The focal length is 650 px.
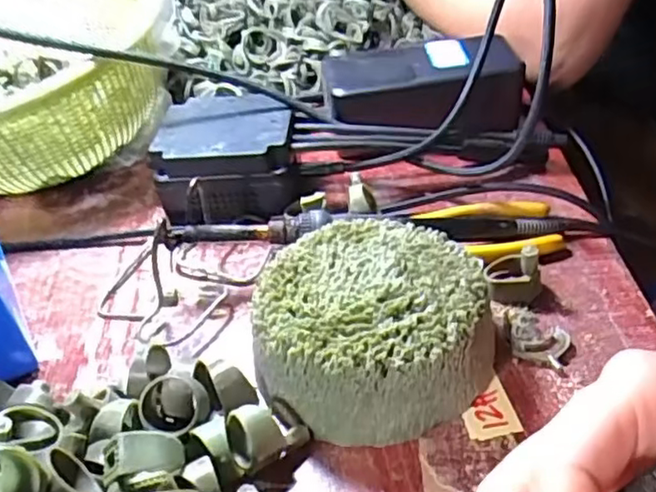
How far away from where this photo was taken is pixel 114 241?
39.9 cm

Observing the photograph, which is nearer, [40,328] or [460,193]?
[40,328]

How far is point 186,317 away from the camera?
0.341 meters

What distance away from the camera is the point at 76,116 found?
1.325 feet

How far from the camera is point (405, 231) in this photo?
313mm

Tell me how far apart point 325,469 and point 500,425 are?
7.6cm

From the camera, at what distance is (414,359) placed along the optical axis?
0.247 m

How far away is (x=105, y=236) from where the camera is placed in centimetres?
40.1

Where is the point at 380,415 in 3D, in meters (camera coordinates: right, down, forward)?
(0.021, 0.069, 0.254)

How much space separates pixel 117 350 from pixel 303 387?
116 millimetres

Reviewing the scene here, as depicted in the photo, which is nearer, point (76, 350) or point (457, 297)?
point (457, 297)

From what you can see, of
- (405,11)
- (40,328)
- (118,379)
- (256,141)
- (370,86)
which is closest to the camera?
(118,379)

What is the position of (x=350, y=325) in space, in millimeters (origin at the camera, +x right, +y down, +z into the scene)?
(9, 33, 262)

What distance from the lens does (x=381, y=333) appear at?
25.5 centimetres

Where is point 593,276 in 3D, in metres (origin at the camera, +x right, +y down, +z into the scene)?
(0.141, 0.017, 0.335)

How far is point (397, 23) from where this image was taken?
59.7 cm

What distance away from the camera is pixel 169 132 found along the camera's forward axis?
0.405 metres

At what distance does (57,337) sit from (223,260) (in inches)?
3.79

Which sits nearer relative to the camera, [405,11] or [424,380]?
[424,380]

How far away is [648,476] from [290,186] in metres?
0.271

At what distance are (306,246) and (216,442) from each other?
0.100 metres

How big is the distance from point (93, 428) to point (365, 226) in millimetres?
152

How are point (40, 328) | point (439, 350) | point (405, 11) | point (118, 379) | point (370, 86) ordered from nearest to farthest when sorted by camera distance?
point (439, 350) → point (118, 379) → point (40, 328) → point (370, 86) → point (405, 11)
